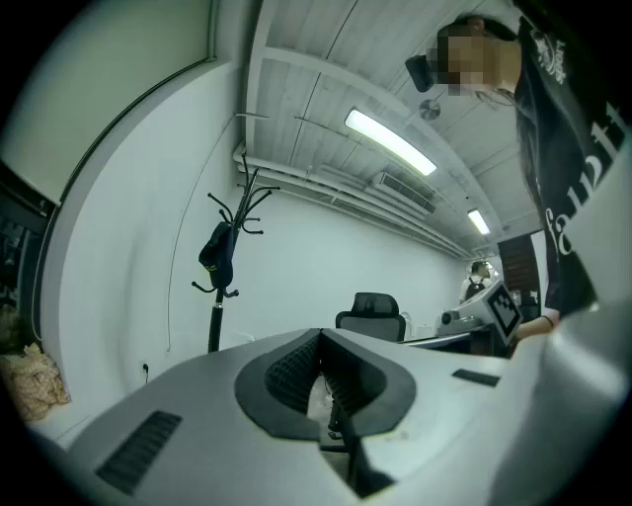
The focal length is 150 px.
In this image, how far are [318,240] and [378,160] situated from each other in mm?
1430

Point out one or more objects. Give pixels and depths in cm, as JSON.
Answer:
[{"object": "bag", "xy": [217, 253], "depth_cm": 55.2}]

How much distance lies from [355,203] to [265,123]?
167.9 centimetres

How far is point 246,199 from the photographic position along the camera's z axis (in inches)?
29.00

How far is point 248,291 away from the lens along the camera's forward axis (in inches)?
67.61

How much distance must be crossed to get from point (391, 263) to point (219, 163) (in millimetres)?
2995

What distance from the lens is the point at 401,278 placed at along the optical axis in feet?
8.627

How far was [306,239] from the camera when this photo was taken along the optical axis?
83.67 inches

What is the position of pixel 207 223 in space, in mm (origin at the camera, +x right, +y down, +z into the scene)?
(-1216, -336, 1443)

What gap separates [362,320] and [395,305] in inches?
10.22

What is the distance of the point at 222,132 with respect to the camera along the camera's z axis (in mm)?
1097

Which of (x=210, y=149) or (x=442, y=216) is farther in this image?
(x=442, y=216)

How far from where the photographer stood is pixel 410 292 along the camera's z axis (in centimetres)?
264.9

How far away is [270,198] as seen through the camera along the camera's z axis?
206.4 cm

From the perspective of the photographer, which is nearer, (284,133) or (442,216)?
(284,133)

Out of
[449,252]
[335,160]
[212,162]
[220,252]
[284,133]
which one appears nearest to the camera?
[220,252]

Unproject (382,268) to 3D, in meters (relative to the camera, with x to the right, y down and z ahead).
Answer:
(1.167, 0.257, 2.505)

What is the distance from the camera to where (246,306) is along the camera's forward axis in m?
1.665
